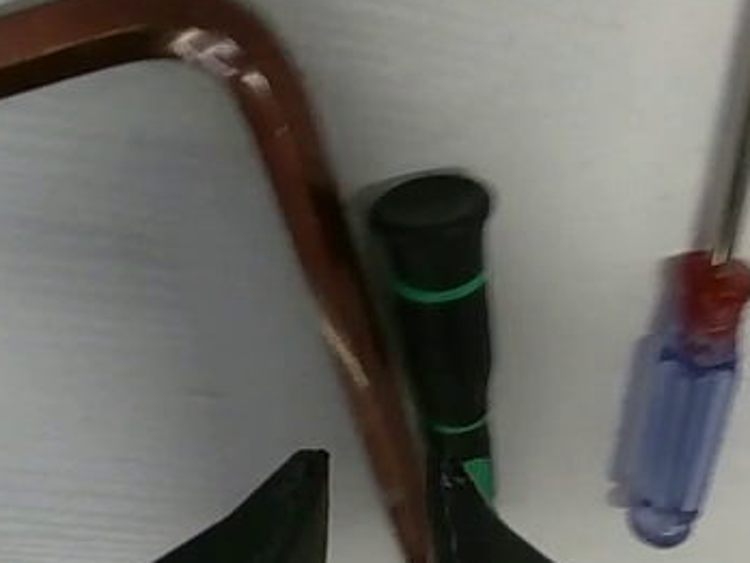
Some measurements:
Question: Ranking the objects by how close they appear to the image's bottom edge, closest first, does the thin brown hex key at <14, 50> rank above the blue-handled screwdriver at <684, 380>? Answer in JSON.
Answer: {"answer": "no"}

Question: If the wrist camera were aimed at the blue-handled screwdriver at <684, 380>, which way should it pan to aim at the thin brown hex key at <14, 50>, right or left? Answer in JSON.
Answer: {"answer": "left"}

Question: Would telling the robot to swing its gripper rightward in the camera frame send it away from it or toward it, with respect to the thin brown hex key at <14, 50>? Answer in JSON.
Answer: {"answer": "away from it"}

Question: Would pushing the blue-handled screwdriver at <684, 380> toward the green-handled screwdriver at <429, 218> send it rightward in this image? Answer in JSON.
Answer: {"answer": "no"}

Question: If both were identical tools, which would look smaller to this wrist camera, the thin brown hex key at <14, 50> or the blue-handled screwdriver at <684, 380>? Answer in JSON.
Answer: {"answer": "the blue-handled screwdriver"}

Question: Assuming the thin brown hex key at <14, 50> and the blue-handled screwdriver at <684, 380> were identical in real size, which would cover more pixels, the blue-handled screwdriver at <684, 380> or the thin brown hex key at <14, 50>? Answer in JSON.
Answer: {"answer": "the thin brown hex key"}

